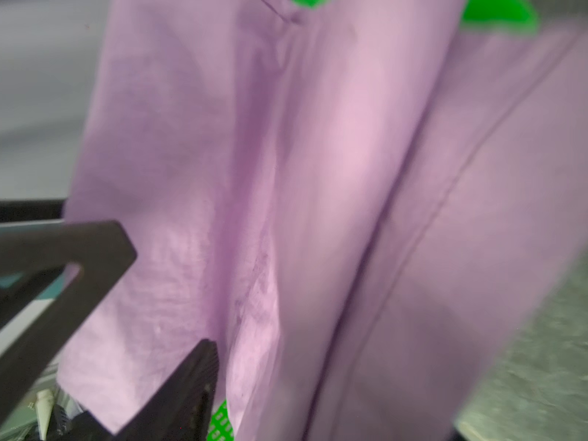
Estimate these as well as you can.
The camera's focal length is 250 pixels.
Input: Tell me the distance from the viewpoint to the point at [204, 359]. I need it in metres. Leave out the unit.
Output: 0.089
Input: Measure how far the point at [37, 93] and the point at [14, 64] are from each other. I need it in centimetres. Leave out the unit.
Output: 3.4
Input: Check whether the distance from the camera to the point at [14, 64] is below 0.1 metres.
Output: no
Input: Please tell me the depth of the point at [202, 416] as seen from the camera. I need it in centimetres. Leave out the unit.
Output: 8.3
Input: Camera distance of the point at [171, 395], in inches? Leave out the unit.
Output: 2.6
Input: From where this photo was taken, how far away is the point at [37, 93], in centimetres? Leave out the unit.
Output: 30.8
